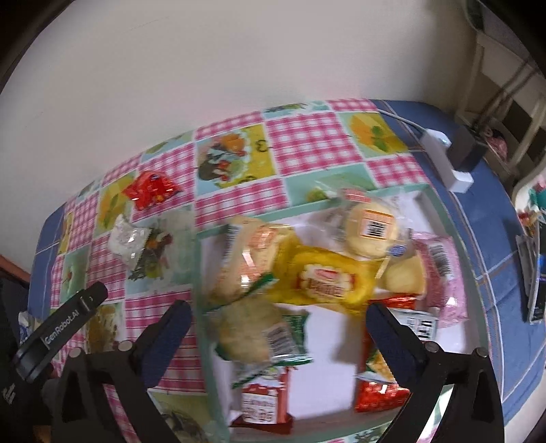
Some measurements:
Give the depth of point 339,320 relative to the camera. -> 18.7 centimetres
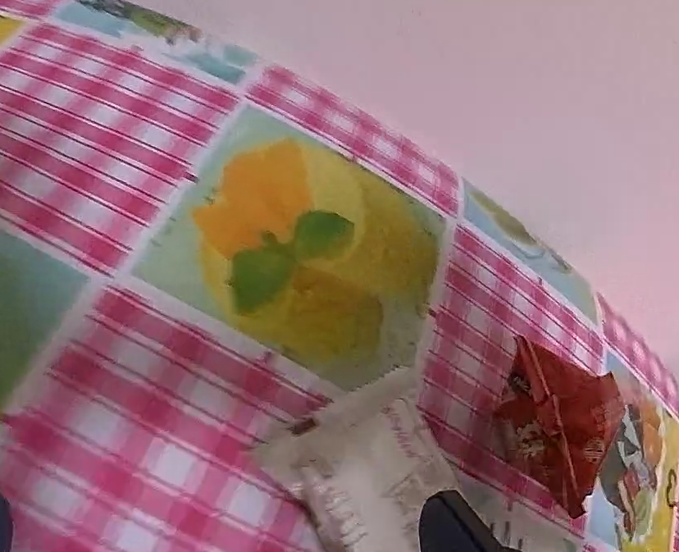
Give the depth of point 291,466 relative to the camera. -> 14.3 centimetres
